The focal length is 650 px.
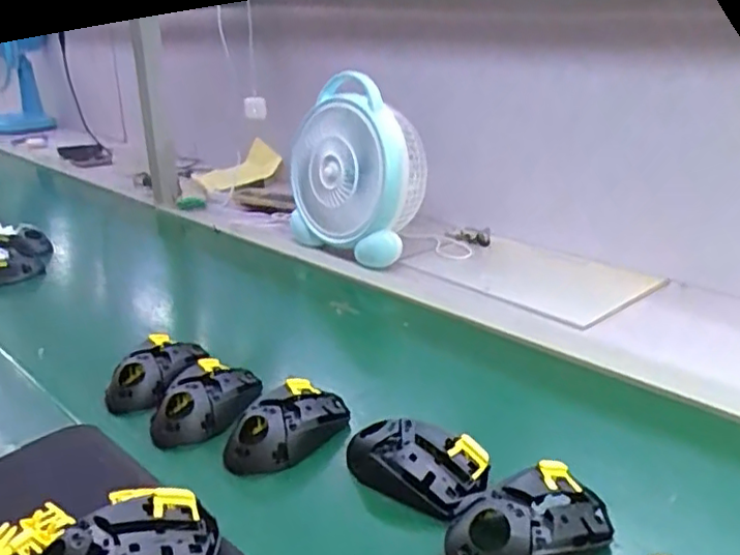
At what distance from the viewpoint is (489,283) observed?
2.911 feet

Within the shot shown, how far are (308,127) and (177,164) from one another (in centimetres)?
71.5

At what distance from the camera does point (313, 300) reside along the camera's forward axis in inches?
42.29

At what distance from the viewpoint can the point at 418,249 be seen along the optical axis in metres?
1.036

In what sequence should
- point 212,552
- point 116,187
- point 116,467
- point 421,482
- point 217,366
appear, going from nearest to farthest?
point 212,552 → point 421,482 → point 116,467 → point 217,366 → point 116,187

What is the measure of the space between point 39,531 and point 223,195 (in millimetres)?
875

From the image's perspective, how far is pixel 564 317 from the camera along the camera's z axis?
2.548 feet

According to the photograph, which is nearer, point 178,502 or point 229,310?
point 178,502

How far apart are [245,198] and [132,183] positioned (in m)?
0.259

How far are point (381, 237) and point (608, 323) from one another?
329mm

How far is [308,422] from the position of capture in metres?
0.543

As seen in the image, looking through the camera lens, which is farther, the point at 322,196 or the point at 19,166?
the point at 19,166

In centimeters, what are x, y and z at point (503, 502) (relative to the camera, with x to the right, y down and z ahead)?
(8.6, 14.6, 42.0)

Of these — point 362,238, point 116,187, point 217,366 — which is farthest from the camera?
point 116,187

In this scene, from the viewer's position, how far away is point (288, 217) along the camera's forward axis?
3.597 ft

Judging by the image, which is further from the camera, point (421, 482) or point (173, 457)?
point (173, 457)

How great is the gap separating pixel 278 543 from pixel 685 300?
0.616 m

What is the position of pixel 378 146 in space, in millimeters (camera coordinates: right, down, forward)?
(11, -168, 832)

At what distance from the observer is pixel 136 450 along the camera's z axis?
21.16 inches

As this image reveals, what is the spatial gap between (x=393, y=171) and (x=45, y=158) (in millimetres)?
1122

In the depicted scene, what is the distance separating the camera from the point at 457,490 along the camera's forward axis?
1.550 ft

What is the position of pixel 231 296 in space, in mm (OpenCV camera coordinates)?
(-254, 35, 1189)

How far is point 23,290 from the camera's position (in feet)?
3.028
